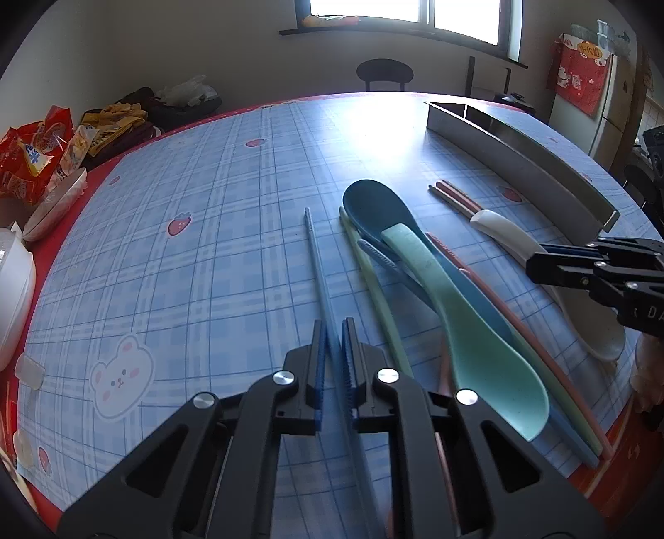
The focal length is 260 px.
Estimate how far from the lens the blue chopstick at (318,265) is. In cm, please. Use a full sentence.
Seen from the camera, the blue chopstick at (318,265) lies at a depth of 16.0 cm.
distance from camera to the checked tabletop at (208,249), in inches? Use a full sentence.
The checked tabletop at (208,249) appears at a camera distance of 6.9 in.
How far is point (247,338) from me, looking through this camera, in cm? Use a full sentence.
Relative to the camera, point (247,338) sits at a depth of 13.1 cm.
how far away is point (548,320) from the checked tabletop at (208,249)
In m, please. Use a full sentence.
The actual distance between the checked tabletop at (208,249) and point (548,320) is close to 0.248 m.
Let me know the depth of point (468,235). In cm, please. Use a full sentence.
Point (468,235) has a depth from the camera of 17.3 cm.
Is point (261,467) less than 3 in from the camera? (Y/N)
Y
